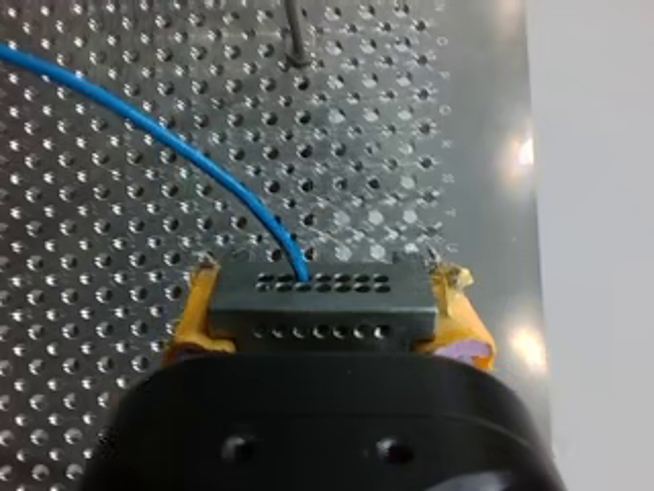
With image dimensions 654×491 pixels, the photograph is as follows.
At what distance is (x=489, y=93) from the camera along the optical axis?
0.361 meters

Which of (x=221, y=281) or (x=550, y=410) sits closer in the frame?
(x=221, y=281)

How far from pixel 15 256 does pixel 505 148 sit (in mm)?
294

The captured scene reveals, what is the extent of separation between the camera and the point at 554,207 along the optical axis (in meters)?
0.358

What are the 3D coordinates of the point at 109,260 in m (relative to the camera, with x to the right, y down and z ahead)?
(-0.128, 0.009, 0.359)

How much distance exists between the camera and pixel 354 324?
0.370ft

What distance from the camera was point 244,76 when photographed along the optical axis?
363 millimetres

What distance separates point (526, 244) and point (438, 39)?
13.0cm

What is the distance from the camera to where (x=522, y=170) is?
0.357 m

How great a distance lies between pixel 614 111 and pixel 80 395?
35.2 centimetres

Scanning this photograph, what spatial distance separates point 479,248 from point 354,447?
296 millimetres

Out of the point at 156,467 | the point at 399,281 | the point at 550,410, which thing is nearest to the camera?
the point at 156,467

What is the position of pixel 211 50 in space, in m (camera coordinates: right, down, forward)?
(-0.068, -0.116, 0.364)

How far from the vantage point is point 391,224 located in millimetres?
356

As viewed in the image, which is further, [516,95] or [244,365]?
[516,95]

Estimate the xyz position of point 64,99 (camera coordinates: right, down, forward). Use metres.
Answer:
(-0.156, -0.087, 0.364)

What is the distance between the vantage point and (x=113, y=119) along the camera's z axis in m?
0.363

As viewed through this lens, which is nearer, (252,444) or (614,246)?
(252,444)

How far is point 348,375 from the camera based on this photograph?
0.270ft

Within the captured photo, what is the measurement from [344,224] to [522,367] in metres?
0.130

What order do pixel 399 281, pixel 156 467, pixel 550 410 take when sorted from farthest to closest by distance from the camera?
pixel 550 410
pixel 399 281
pixel 156 467

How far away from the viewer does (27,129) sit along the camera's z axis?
1.188 ft

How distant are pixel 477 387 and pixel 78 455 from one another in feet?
1.081
